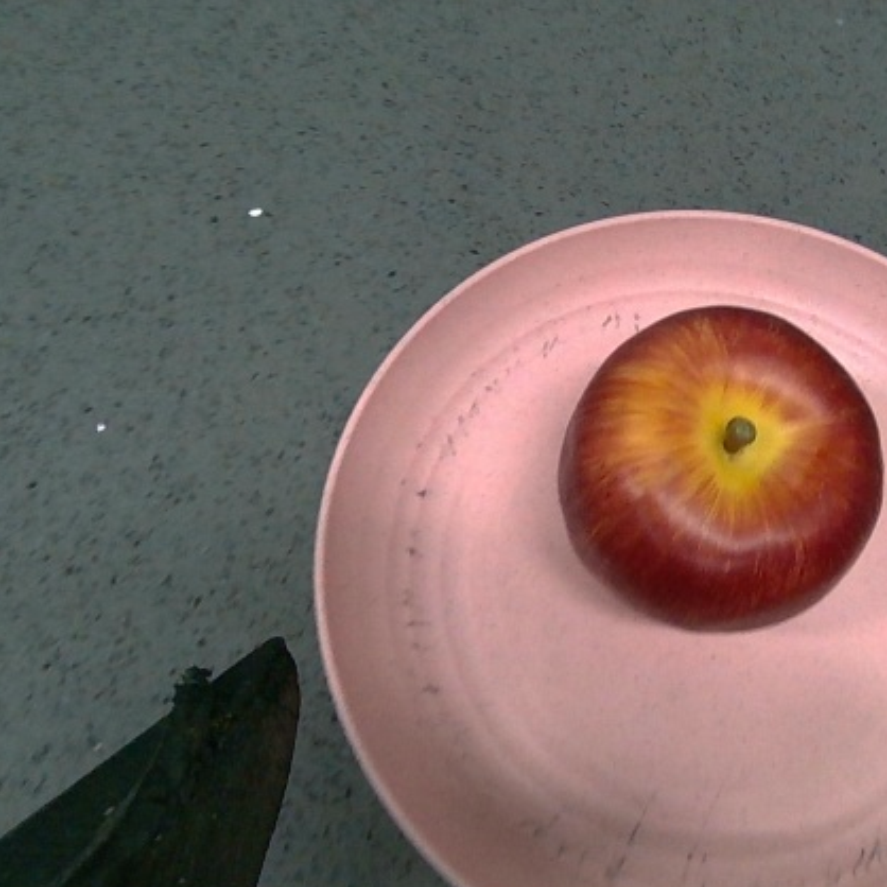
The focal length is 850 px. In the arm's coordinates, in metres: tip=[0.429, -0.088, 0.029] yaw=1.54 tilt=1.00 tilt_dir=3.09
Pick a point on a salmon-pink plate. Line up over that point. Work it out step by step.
Salmon-pink plate: pixel (775, 813)
Going straight down, the gripper lands at: (575, 825)
Error right in the picture ≈ 0.053 m
Error up in the picture ≈ 0.005 m
Picture right, in the arm's axes = (cos(yaw), sin(yaw)) = (cos(1.54), sin(1.54)) = (0.031, 1.000)
Picture up, in the arm's axes = (-sin(yaw), cos(yaw)) = (-1.000, 0.031)
Move = error right × picture right + error up × picture up = 0.053 × (0.031, 1.000) + 0.005 × (-1.000, 0.031) = (-0.003, 0.053) m
New position = tip + move = (0.429, -0.088) + (-0.003, 0.053) = (0.426, -0.035) m
Length of the move = √((-0.003)² + 0.053²) = 0.053 m
Already lined up (within 0.02 m)? 0.053 ≥ 0.02, so no
